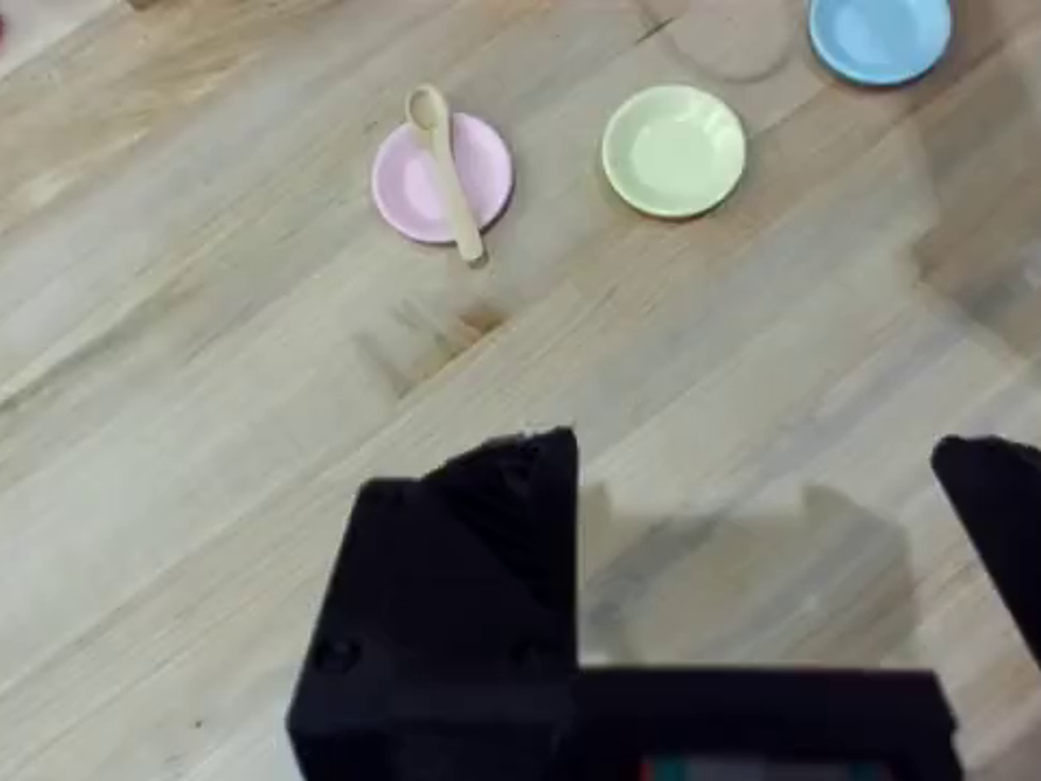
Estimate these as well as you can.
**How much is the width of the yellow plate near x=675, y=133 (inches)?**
3.1

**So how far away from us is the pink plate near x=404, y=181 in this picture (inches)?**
17.7

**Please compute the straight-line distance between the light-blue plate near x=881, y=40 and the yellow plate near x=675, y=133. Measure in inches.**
5.2

